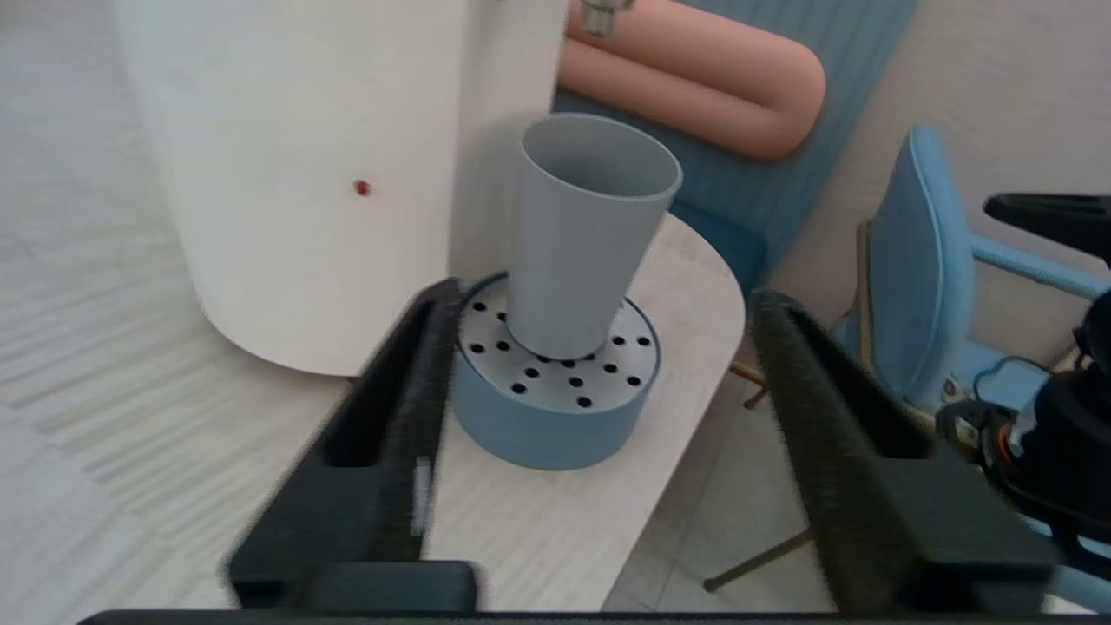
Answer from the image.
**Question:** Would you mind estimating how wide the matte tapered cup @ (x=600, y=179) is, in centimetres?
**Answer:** 6.4 cm wide.

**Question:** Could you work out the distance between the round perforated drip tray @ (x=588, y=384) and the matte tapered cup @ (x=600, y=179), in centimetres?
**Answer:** approx 11.0 cm

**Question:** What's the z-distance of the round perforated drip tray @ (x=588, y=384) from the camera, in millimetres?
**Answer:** Close to 303 mm.

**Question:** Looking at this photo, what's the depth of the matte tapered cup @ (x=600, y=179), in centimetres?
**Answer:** Roughly 29.9 cm from the viewpoint.

